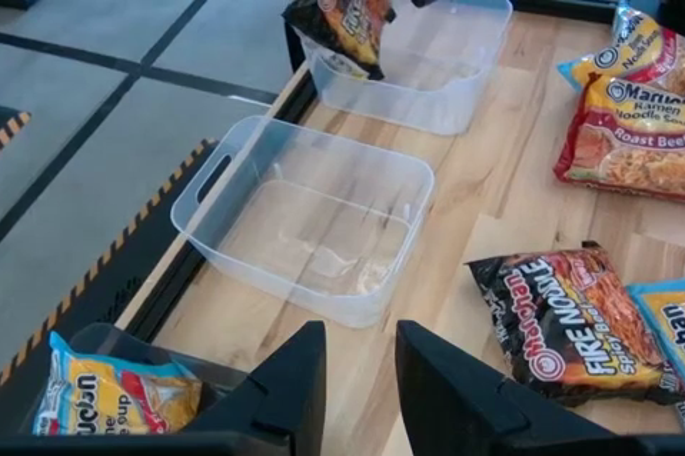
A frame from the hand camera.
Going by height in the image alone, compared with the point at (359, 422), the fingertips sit higher.
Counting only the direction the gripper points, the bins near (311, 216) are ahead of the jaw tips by 370 mm.
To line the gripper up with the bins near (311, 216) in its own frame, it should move 16 mm left and 64 mm down.
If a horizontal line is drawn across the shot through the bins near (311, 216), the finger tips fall below it.
